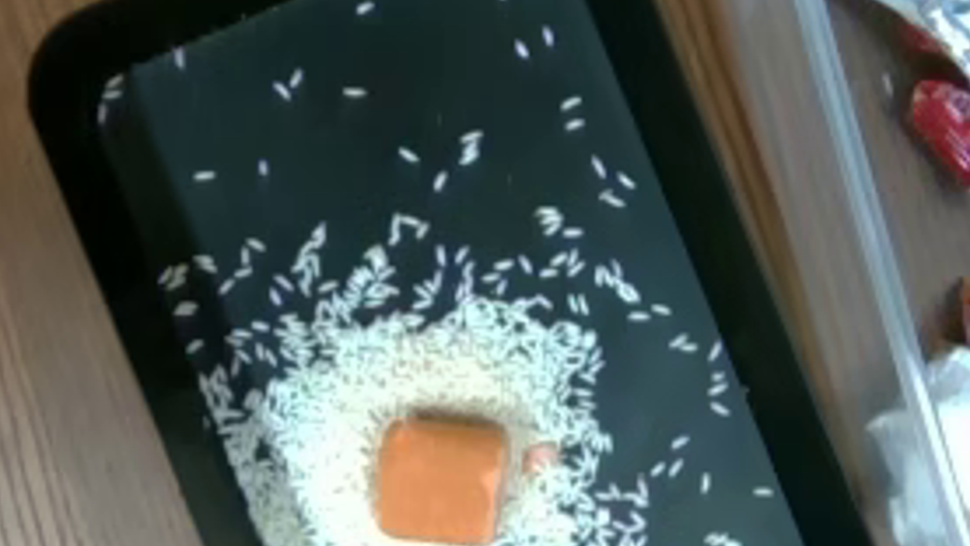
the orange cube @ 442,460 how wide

0.038m

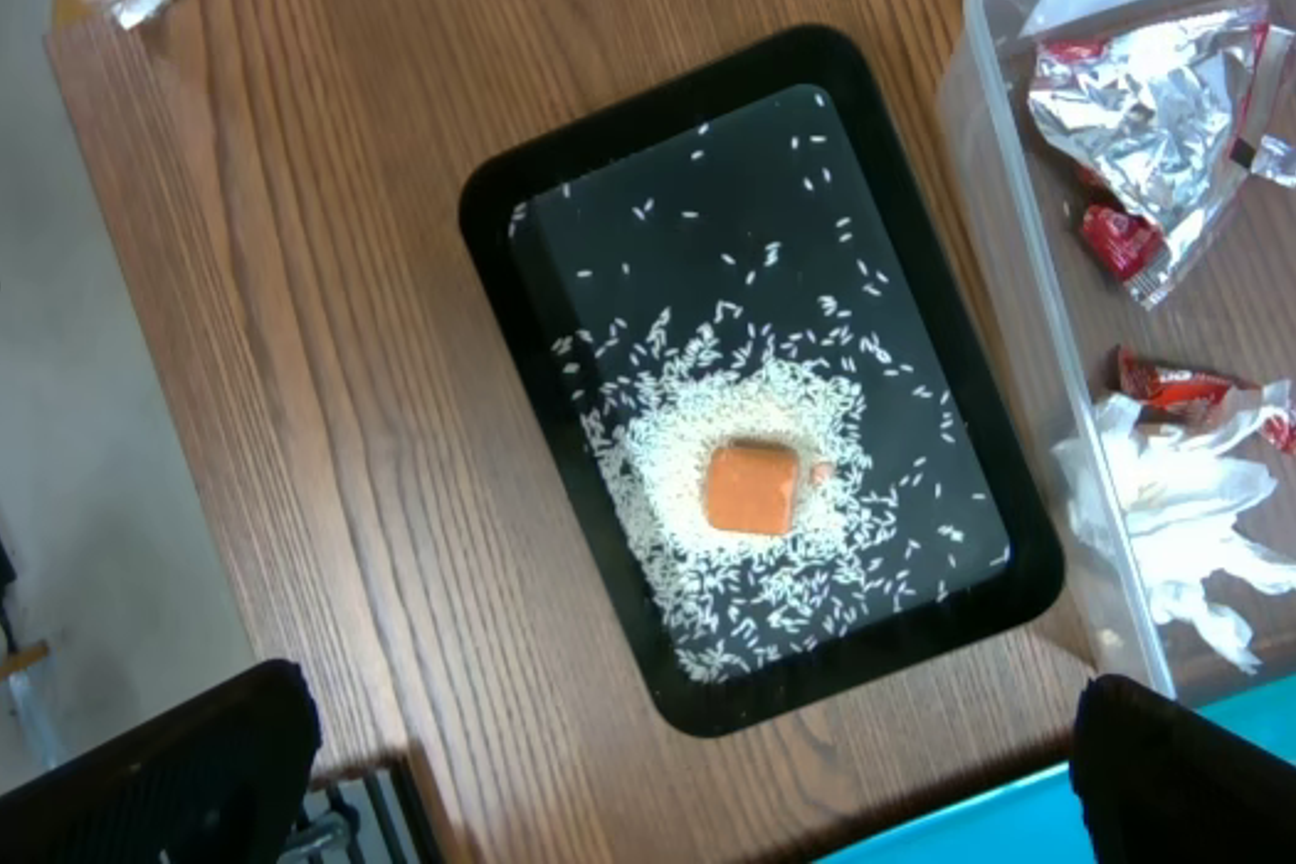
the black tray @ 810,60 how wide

0.201m

